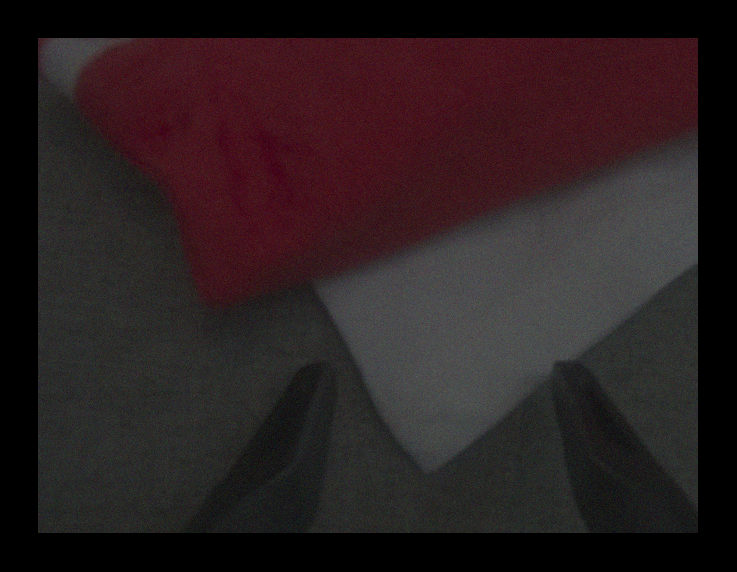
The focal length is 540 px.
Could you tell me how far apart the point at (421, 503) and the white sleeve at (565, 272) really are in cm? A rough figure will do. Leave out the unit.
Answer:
5
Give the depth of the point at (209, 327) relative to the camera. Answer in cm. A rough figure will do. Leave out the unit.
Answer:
10
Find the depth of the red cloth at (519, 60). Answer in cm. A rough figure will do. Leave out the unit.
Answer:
10
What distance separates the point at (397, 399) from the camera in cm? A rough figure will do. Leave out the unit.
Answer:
10
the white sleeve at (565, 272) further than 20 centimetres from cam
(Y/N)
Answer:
N
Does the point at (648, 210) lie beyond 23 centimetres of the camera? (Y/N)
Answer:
N
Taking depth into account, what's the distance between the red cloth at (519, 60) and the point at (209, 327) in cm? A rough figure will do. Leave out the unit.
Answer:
7
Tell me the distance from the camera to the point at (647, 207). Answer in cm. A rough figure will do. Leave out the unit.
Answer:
11
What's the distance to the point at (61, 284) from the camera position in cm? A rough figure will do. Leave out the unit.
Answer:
10
